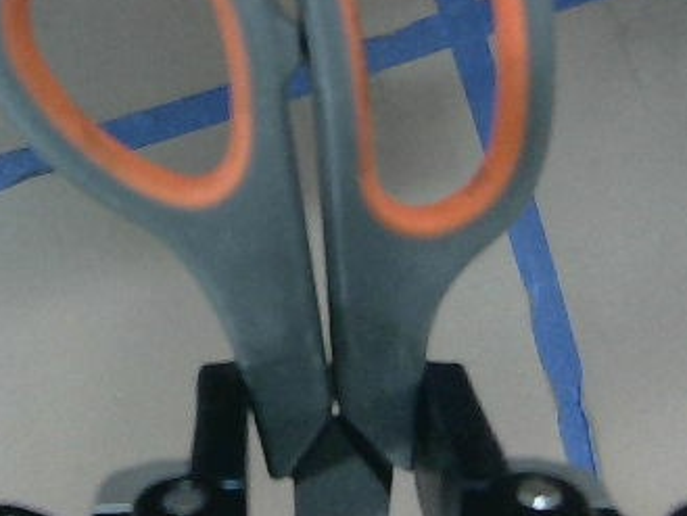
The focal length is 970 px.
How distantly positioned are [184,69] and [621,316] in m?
0.14

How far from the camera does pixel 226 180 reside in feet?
0.47

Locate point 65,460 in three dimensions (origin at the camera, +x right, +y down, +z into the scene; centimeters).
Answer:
(-8.4, 6.1, 29.1)

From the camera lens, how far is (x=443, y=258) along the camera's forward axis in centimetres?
14.9

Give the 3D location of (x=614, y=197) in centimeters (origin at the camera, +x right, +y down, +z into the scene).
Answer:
(7.4, -1.7, 27.2)

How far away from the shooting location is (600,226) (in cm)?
27.3

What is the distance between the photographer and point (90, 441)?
0.948ft

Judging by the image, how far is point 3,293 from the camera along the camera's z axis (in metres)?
0.28

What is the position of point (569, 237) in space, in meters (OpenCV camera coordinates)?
(0.062, -0.006, 0.274)

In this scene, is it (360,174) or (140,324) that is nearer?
(360,174)

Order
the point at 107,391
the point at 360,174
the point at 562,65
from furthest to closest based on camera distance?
the point at 107,391
the point at 562,65
the point at 360,174

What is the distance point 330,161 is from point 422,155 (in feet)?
0.41

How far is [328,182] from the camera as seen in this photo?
0.476 feet

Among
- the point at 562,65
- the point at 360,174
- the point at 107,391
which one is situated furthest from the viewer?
the point at 107,391

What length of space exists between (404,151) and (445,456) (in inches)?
5.74

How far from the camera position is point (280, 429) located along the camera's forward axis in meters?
0.15

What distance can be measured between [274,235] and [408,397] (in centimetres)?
3.3

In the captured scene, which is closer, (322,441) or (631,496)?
(322,441)

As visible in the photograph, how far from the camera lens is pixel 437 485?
0.14m

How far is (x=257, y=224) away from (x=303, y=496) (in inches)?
1.72

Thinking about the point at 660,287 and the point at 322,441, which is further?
the point at 660,287

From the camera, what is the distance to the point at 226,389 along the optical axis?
0.15 meters

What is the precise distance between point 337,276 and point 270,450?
1.14 inches
